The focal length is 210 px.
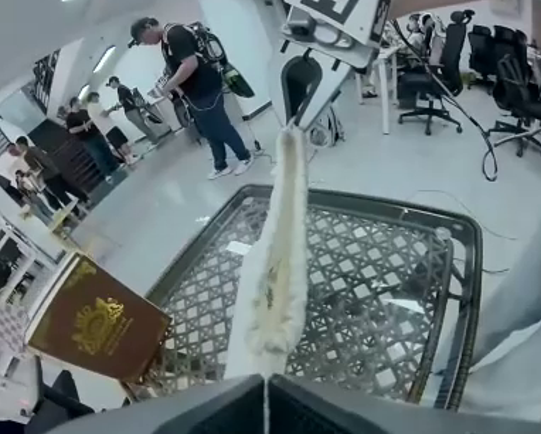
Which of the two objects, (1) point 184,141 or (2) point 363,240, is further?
(1) point 184,141

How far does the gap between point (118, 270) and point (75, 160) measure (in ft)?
13.778

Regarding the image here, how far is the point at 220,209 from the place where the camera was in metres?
0.631

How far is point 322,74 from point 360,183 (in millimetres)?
1574

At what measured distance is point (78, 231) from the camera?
8.827ft

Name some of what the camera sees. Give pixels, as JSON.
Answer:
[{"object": "gathered bag", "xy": [282, 241]}]

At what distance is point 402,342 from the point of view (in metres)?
0.243

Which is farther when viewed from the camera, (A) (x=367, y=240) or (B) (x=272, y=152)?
(B) (x=272, y=152)

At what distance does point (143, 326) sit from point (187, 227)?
1.775 meters

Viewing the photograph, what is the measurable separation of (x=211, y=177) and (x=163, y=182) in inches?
44.91

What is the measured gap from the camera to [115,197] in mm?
3160

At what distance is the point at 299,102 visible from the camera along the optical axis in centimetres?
25.9

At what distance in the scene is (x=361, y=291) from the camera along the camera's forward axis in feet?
1.074

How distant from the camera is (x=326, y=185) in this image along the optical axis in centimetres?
177.1

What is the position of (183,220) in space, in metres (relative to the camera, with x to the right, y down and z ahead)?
(-0.897, 0.014, 2.138)

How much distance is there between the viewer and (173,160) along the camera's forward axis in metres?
3.930

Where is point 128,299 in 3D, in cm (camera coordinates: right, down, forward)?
(-24.5, 13.1, 30.3)

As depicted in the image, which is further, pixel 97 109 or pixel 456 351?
pixel 97 109
